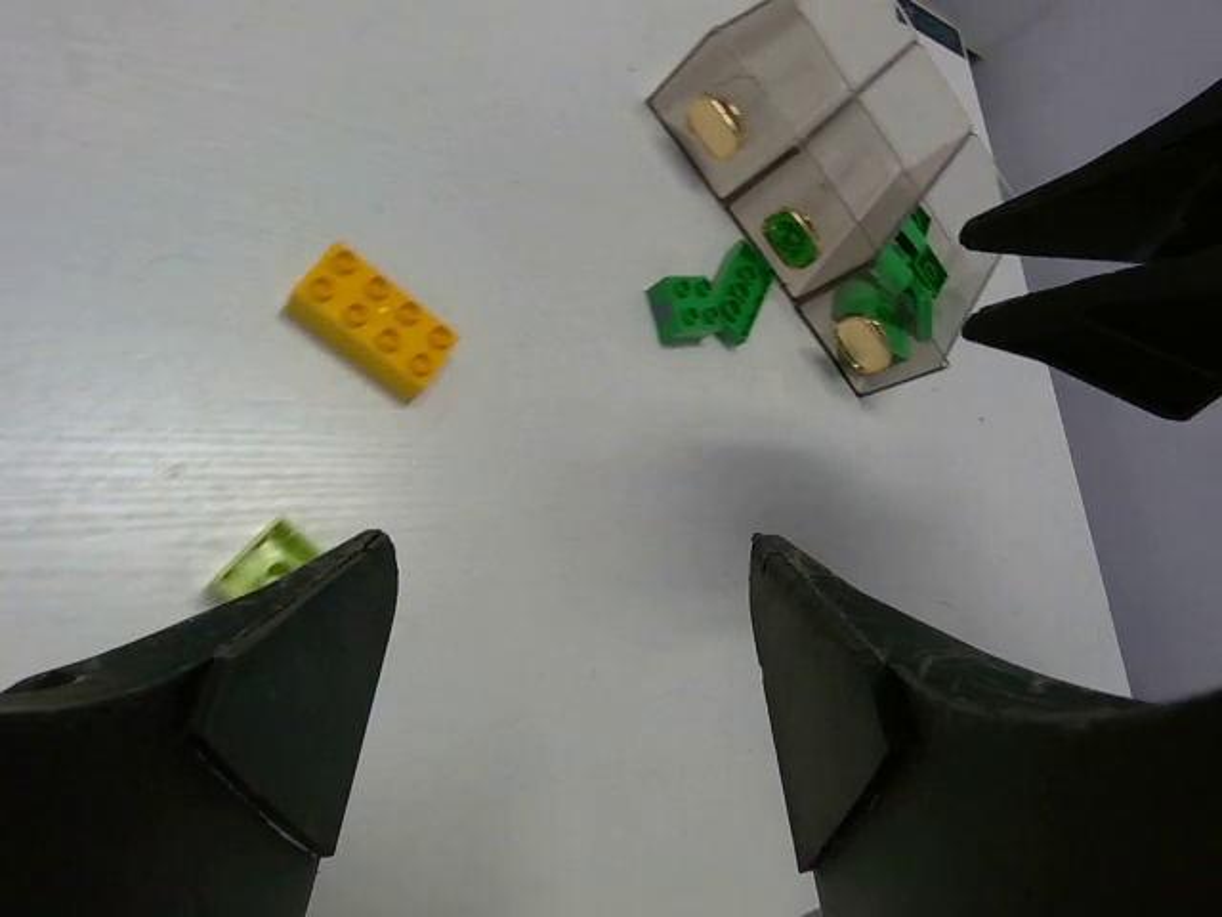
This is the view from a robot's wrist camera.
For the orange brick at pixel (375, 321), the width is 4 centimetres.
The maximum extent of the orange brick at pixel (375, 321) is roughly 6 centimetres.
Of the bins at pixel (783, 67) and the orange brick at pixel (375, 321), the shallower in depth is the orange brick.
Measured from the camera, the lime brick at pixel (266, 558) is 26 centimetres away.
